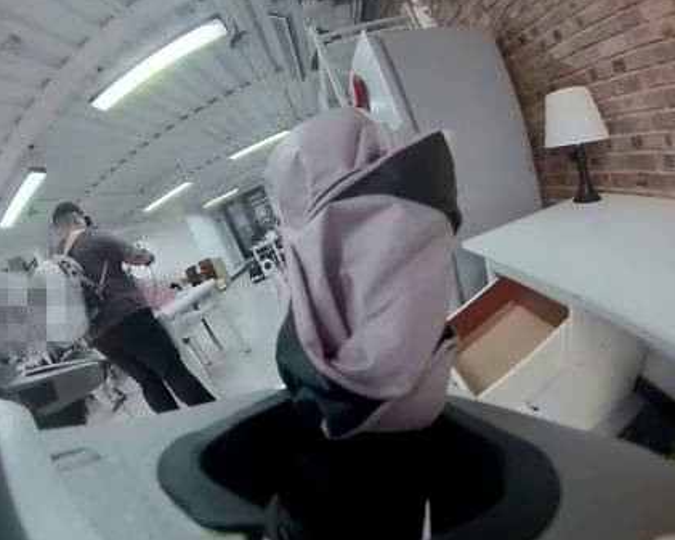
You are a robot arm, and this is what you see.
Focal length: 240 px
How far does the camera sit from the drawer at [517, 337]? roughly 55.6cm
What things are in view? Folded fabric item, lamp, desk, open drawer, person, ceiling lights
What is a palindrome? A palindrome is a word or phrase that reads the same forwards and backwards.
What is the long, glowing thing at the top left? A ceiling light
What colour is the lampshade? White
